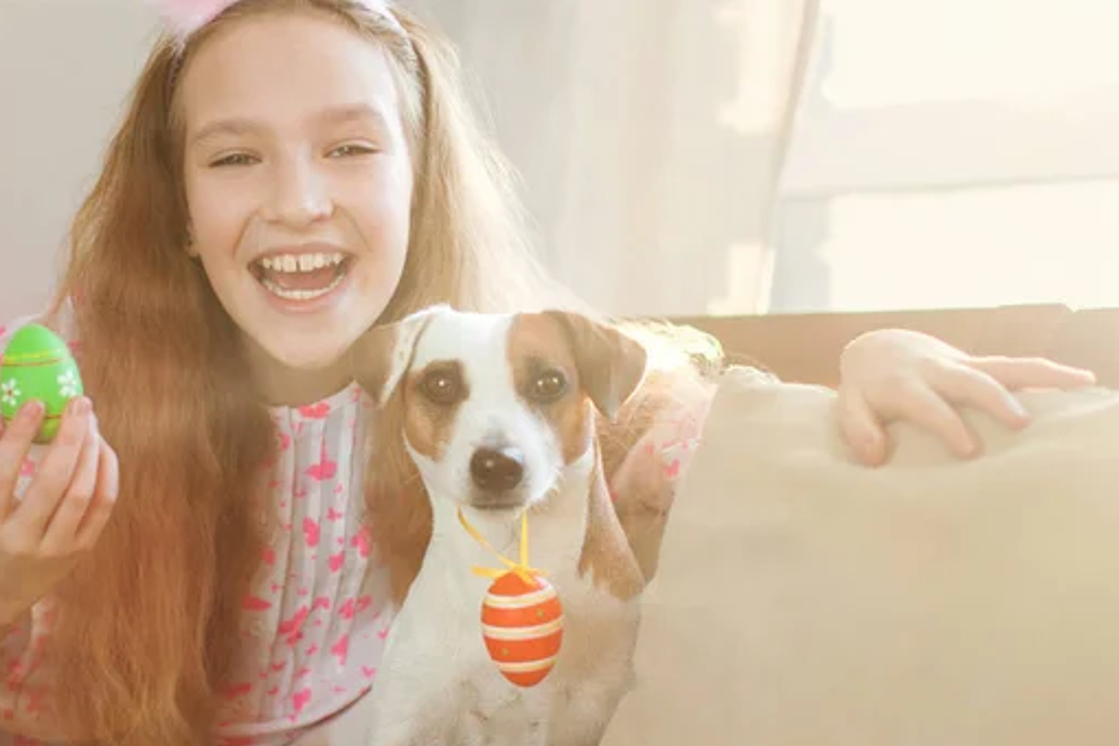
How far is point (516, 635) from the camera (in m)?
0.958
